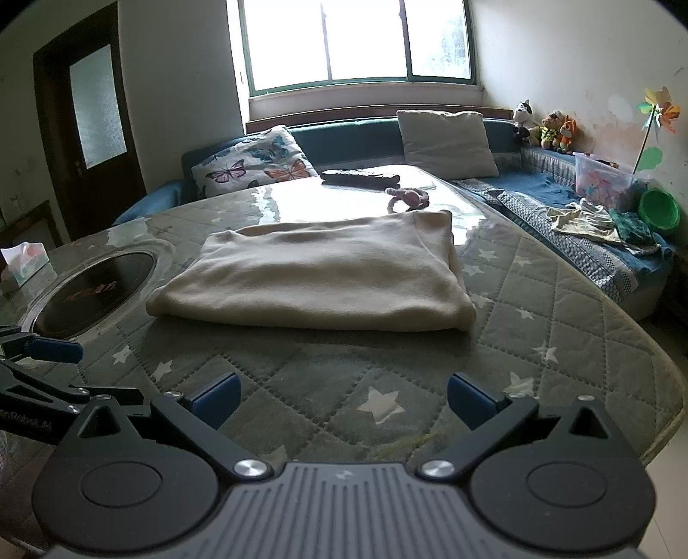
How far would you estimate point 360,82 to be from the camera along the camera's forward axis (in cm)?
220.8

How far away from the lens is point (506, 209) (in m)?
1.396

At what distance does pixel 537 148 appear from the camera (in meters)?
1.685

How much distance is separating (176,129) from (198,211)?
1651 mm

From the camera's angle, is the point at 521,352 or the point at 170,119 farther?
the point at 170,119

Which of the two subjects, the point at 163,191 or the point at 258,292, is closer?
the point at 258,292

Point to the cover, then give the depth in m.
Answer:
[538,309], 0.230 m

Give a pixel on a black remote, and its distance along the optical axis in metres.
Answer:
(360, 175), 0.571 metres

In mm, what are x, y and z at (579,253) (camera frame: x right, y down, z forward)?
(898, -174, 971)

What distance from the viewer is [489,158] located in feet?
5.732

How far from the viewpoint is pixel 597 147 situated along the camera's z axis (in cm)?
130.6

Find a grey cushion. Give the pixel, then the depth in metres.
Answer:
(448,145), 1.741 metres

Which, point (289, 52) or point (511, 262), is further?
point (289, 52)

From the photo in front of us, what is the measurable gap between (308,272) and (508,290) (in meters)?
0.177

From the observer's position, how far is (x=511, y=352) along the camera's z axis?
199 mm

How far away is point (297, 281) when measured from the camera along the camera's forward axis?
0.863 ft

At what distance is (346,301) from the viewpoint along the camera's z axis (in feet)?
0.785

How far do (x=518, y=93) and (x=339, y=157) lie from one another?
158.9 cm

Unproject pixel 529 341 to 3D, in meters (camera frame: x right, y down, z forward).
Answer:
(0.135, 0.031, 0.204)

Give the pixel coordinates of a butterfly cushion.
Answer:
(253, 166)

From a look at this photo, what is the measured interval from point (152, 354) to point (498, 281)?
31.3 cm

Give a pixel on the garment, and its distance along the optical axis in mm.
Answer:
[318, 275], 264 mm
